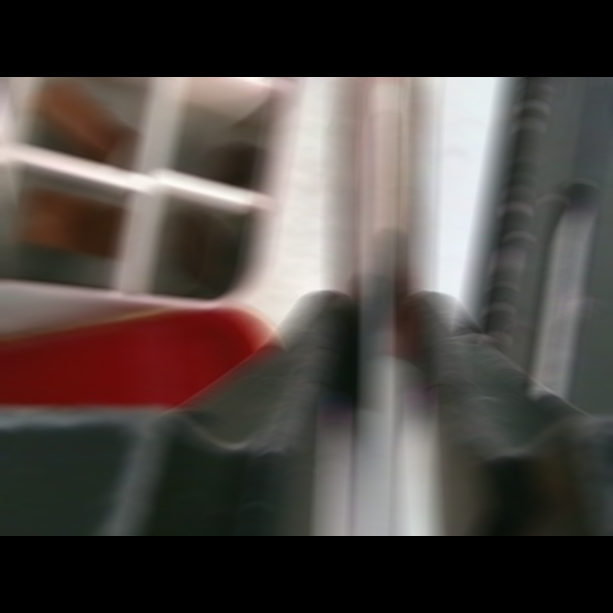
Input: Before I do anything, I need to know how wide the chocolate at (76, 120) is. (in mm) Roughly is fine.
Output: 18 millimeters
